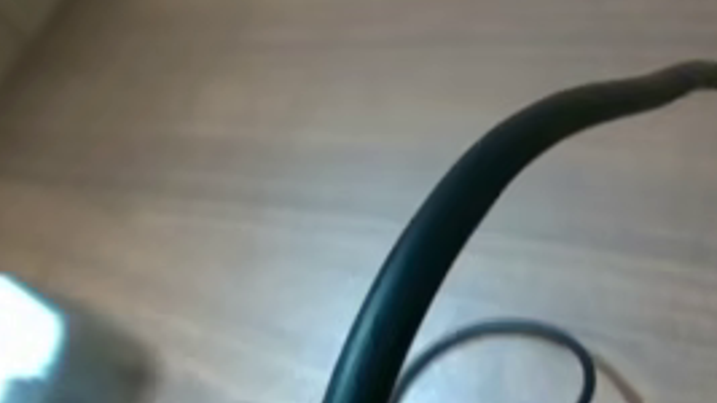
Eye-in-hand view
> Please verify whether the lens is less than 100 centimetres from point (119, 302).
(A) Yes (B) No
A
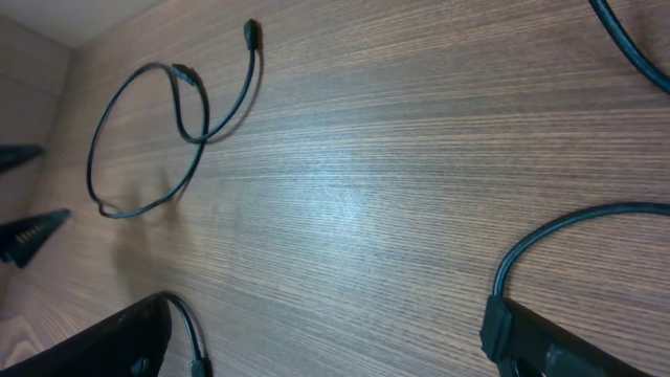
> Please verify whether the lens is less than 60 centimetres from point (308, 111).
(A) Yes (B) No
A
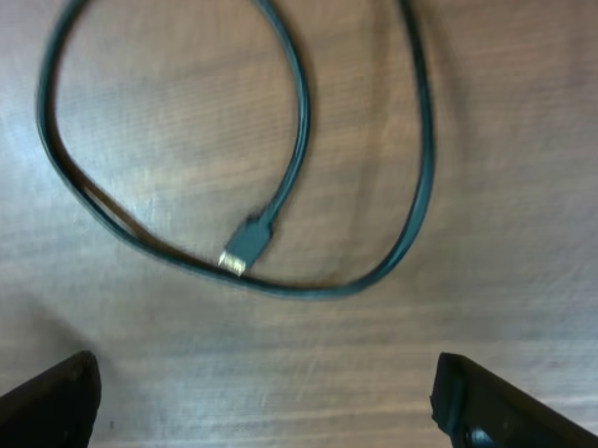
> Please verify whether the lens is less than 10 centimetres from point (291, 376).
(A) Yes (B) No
B
